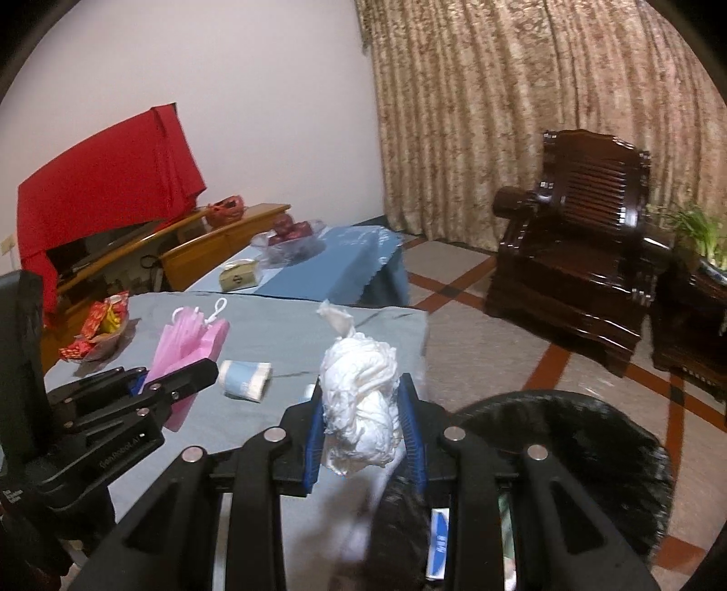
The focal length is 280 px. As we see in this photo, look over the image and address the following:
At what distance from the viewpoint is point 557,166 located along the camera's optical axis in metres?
1.164

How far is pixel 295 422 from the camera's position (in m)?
0.089

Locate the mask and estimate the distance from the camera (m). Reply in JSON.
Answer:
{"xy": [191, 346], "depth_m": 0.158}

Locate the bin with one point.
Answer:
[591, 437]

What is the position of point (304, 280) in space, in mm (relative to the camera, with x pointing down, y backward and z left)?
(-81, -751, 162)

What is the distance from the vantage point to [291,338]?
0.523 m

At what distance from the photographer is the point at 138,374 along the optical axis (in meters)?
0.136

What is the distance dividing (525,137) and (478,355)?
4.859ft

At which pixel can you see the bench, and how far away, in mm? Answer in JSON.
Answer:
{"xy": [282, 328], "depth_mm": 555}

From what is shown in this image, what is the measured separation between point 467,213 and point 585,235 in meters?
1.031

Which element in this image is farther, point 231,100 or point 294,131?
point 294,131

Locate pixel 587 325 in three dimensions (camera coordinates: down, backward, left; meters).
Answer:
(0.064, -0.883, -0.926)

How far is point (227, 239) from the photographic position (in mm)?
1373

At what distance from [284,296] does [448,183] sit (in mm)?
1880

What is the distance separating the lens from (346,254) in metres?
0.881

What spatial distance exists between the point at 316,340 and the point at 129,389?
1.267 feet

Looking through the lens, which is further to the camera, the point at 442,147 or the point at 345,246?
the point at 442,147

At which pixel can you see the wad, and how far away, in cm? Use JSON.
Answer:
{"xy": [361, 405], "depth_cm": 11.0}

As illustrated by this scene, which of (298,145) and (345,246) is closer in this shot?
(345,246)

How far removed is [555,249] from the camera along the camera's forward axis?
1.098 meters

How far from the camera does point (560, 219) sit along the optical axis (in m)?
1.241
